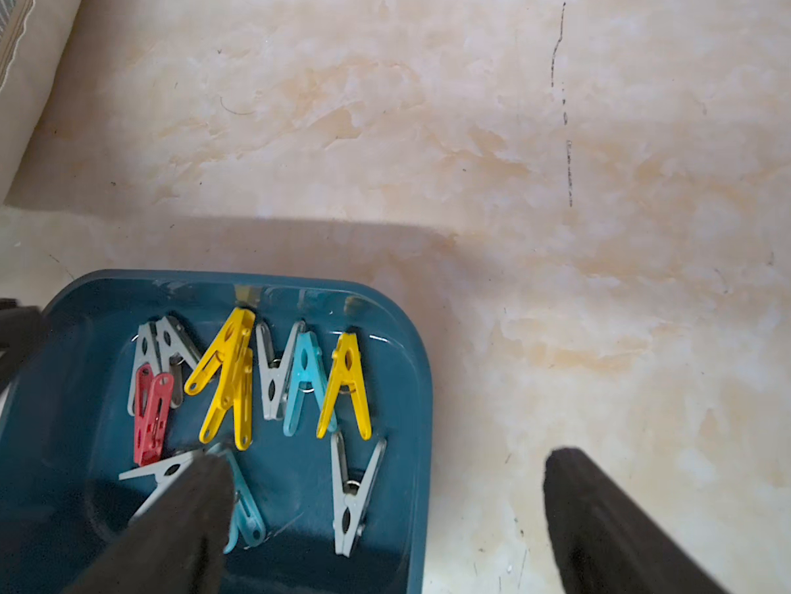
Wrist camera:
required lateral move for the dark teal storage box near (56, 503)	left
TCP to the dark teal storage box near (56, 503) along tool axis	10.6 centimeters
